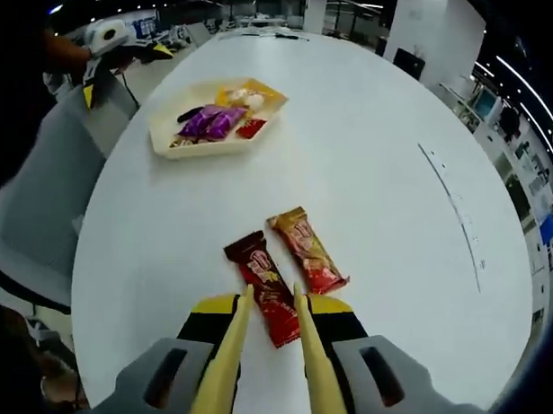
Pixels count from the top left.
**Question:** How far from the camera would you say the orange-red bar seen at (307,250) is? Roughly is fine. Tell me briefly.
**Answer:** Looks like 16cm.

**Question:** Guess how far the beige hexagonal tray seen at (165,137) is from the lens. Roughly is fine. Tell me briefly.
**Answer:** Depth: 23cm.

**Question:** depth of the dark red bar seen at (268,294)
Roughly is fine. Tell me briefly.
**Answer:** 14cm or so.

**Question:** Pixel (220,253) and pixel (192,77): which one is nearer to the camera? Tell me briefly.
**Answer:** Pixel (220,253), I think.

